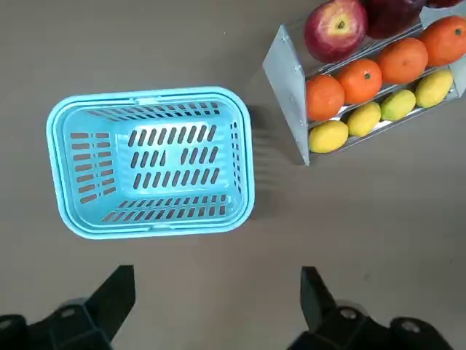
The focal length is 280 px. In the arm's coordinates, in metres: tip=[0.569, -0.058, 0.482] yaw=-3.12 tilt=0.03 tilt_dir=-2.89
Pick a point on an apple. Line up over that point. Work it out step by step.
Apple: pixel (336, 28)
Where the gripper would land: (228, 175)
Error right in the image ≈ 0.140 m
Error up in the image ≈ 0.213 m
Image right, in the arm's axes = (cos(yaw), sin(yaw)) = (cos(-3.12), sin(-3.12)) = (-1.000, -0.022)
Image up, in the arm's axes = (-sin(yaw), cos(yaw)) = (0.022, -1.000)
Move = error right * image right + error up * image up = 0.140 * (-1.000, -0.022) + 0.213 * (0.022, -1.000) = (-0.135, -0.216) m
Target = tip + move = (0.569, -0.058) + (-0.135, -0.216) = (0.434, -0.274) m
Length of the move = sqrt((-0.135)^2 + (-0.216)^2) = 0.255 m
Lined up to begin with (within 0.02 m)? 0.255 >= 0.02, so no
